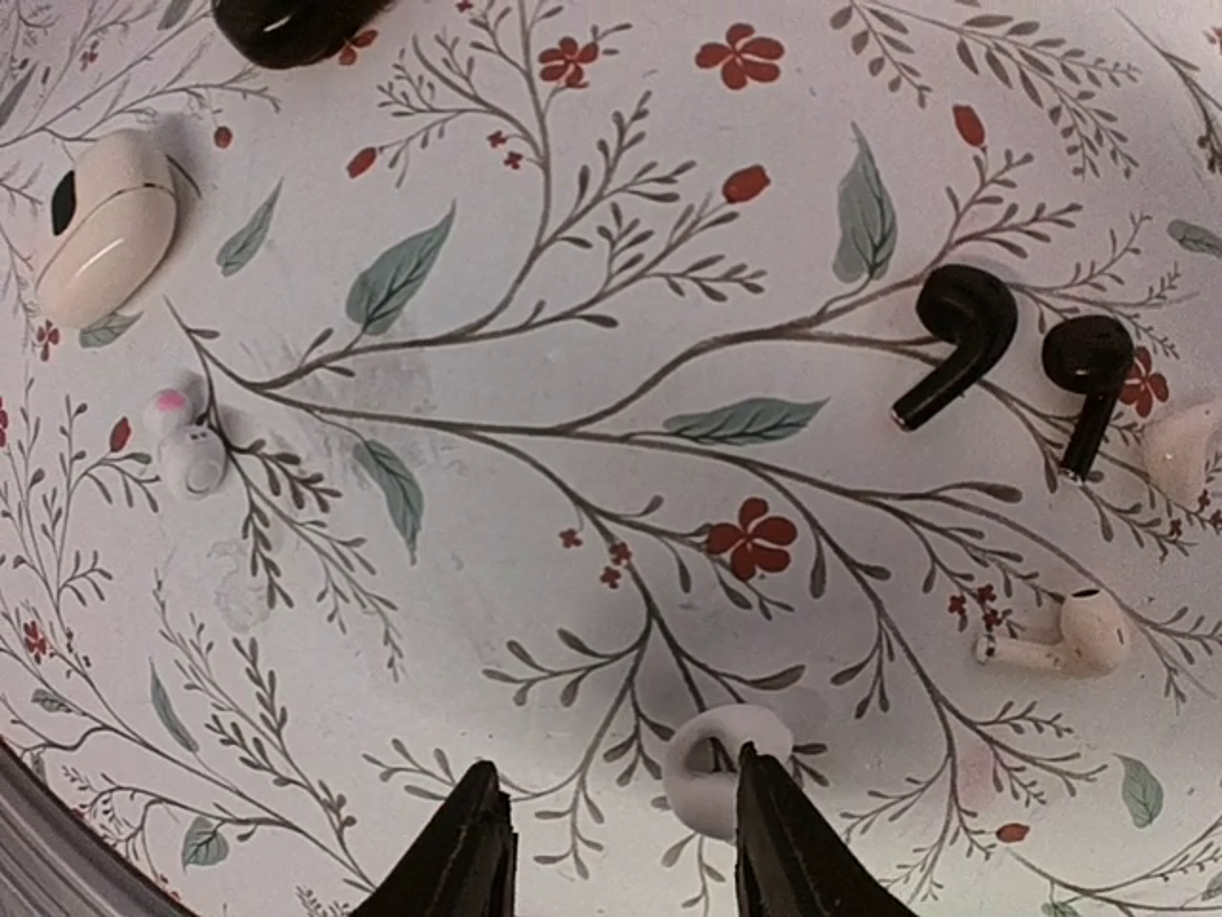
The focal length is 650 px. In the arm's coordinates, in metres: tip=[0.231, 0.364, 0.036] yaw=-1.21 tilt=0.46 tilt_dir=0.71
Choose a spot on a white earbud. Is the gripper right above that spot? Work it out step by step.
White earbud: at (701, 797)
Where the gripper would land: (645, 719)
Error right in the picture: about 0.012 m
Error up in the picture: about -0.014 m
Picture right, in the arm's axes = (cos(yaw), sin(yaw)) = (cos(-1.21), sin(-1.21)) = (0.353, -0.936)
Picture up, in the arm's axes = (-sin(yaw), cos(yaw)) = (0.936, 0.353)
Move = error right * picture right + error up * picture up = 0.012 * (0.353, -0.936) + (-0.014) * (0.936, 0.353) = (-0.009, -0.016) m
Goal = tip + move = (0.231, 0.364) + (-0.009, -0.016) = (0.222, 0.348) m
Length of the move = sqrt((-0.009)^2 + (-0.016)^2) = 0.018 m
Lined up (within 0.02 m)? 0.018 < 0.02, so yes
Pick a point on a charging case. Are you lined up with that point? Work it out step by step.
Charging case: at (107, 237)
Where the gripper would land: (645, 719)
Error right in the picture: about -0.124 m
Error up in the picture: about 0.109 m
Picture right, in the arm's axes = (cos(yaw), sin(yaw)) = (cos(-1.21), sin(-1.21)) = (0.353, -0.936)
Picture up, in the arm's axes = (-sin(yaw), cos(yaw)) = (0.936, 0.353)
Move = error right * picture right + error up * picture up = -0.124 * (0.353, -0.936) + 0.109 * (0.936, 0.353) = (0.058, 0.155) m
Goal = tip + move = (0.231, 0.364) + (0.058, 0.155) = (0.289, 0.519) m
Length of the move = sqrt(0.058^2 + 0.155^2) = 0.165 m
Lined up (within 0.02 m)? 0.165 >= 0.02, so no
